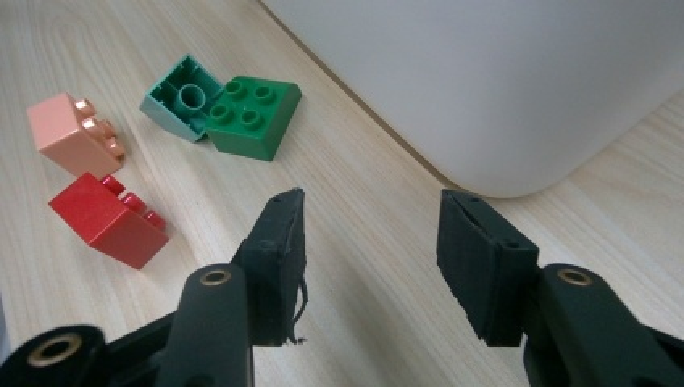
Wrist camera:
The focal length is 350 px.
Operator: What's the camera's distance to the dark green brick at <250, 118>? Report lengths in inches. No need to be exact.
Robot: ~7 in.
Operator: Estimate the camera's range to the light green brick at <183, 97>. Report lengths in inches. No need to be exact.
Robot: ~7 in.
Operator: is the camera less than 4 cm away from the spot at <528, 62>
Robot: No.
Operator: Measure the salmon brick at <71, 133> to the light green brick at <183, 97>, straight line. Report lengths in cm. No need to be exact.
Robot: ~5 cm.
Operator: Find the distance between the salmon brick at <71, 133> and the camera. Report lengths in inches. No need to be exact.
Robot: ~6 in.
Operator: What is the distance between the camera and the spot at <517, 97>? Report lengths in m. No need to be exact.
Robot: ~0.10 m.
